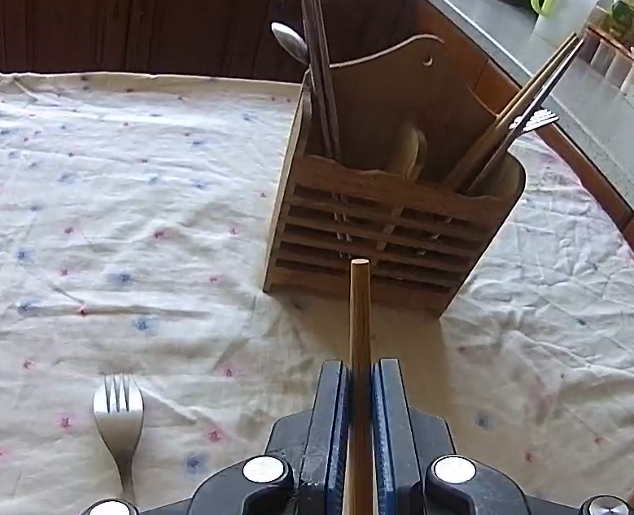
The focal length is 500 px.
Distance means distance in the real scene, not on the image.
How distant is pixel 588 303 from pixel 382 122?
11.18 inches

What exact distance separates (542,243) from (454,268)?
20.7cm

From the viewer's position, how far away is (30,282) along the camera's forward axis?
0.305m

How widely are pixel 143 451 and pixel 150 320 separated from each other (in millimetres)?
91

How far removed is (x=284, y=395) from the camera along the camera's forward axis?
11.88 inches

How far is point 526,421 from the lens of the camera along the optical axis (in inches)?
12.91

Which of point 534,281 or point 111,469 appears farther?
point 534,281

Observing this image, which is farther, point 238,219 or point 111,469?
point 238,219

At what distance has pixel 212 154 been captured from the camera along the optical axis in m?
0.454

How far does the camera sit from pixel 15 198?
0.352 m

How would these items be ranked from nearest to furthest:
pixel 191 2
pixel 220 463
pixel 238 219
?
pixel 220 463 → pixel 238 219 → pixel 191 2

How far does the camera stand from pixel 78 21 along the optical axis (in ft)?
3.559

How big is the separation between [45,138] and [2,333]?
0.218m

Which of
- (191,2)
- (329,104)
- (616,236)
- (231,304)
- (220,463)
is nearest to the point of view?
(220,463)

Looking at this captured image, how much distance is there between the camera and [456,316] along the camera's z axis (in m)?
0.388

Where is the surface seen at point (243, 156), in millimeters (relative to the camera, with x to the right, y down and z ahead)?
(-69, -94, 462)

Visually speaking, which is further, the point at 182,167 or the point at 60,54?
the point at 60,54

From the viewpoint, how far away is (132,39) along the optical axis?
116.5cm

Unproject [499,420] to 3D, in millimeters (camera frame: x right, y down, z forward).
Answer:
(127, 116, 325)

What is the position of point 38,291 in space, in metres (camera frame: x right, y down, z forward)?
(-0.188, 0.024, 0.303)

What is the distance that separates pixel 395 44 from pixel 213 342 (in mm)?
1192

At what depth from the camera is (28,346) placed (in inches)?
10.73

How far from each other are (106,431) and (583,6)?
4.131ft
